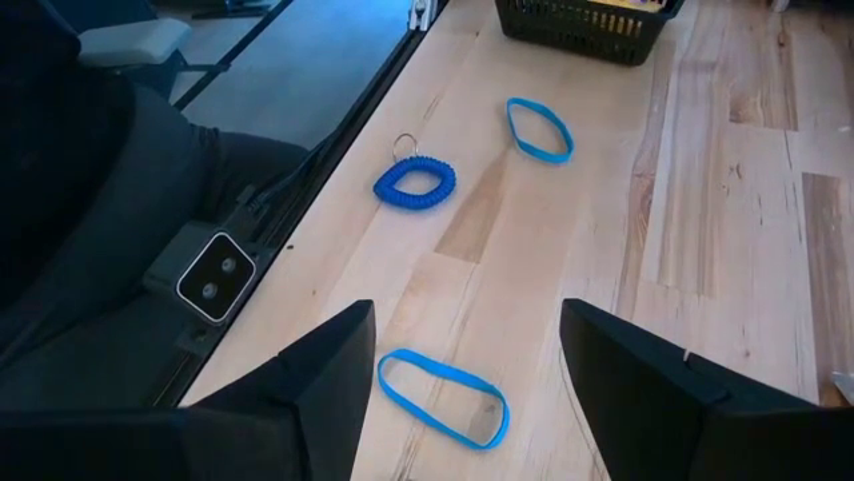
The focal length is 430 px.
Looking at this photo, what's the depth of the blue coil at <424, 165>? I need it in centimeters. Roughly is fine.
The camera is 32 centimeters from the blue coil at <424, 165>.
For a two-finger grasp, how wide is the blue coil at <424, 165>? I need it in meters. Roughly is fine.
Around 0.06 meters, I'd say.
